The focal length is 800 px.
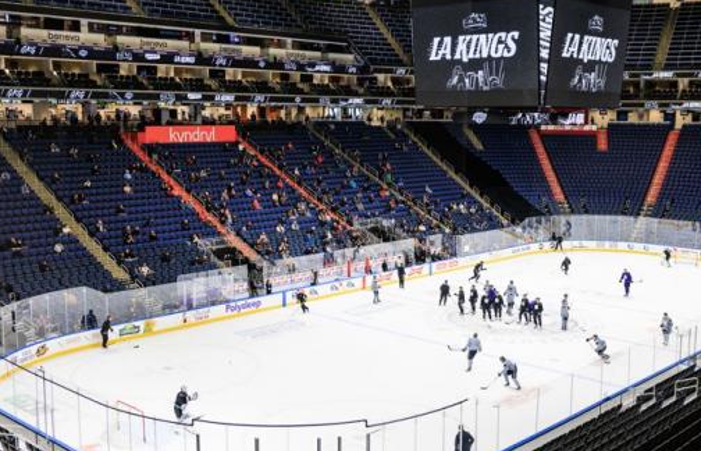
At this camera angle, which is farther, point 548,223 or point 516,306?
point 548,223

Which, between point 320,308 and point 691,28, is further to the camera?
point 691,28

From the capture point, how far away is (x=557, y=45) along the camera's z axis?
1754cm

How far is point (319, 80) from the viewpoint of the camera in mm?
48696

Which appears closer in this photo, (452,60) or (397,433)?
(397,433)

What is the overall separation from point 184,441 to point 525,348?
1181cm

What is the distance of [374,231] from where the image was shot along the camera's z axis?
1461 inches

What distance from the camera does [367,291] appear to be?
32506mm

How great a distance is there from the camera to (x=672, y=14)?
51.7 m

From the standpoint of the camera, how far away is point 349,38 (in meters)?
48.8

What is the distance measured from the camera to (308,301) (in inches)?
1203

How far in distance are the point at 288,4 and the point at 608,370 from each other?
33.9m

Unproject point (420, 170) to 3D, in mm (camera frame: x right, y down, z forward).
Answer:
(3991, -3115, 45558)

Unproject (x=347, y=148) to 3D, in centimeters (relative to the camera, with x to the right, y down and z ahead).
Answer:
(-18, -431, 4504)

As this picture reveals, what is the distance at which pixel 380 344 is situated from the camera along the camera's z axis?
79.6 feet

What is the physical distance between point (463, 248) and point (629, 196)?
13250 mm

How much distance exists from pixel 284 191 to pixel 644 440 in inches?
1041

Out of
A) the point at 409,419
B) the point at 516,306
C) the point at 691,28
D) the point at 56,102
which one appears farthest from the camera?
the point at 691,28

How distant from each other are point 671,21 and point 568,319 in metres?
33.0

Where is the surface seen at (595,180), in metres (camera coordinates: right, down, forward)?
(14.63, -2.70, 47.39)

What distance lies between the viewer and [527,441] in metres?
16.1

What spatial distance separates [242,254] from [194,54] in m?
12.8

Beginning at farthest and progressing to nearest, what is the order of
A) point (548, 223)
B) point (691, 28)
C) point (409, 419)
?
point (691, 28) > point (548, 223) > point (409, 419)
